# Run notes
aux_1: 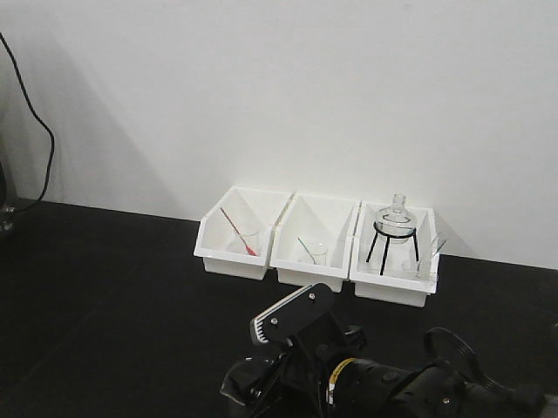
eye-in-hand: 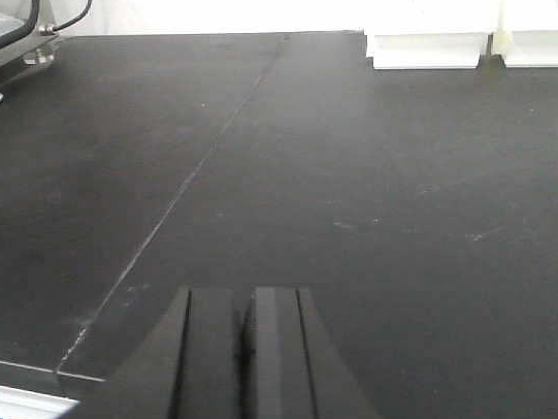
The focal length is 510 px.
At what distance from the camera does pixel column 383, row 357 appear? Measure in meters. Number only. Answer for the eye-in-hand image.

0.290

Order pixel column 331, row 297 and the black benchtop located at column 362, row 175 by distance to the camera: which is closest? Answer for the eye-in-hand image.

pixel column 331, row 297

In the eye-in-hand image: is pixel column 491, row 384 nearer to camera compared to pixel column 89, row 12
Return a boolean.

True

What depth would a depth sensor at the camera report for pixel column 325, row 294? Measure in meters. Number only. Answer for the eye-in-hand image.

0.335

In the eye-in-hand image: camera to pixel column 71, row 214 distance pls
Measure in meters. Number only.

0.444

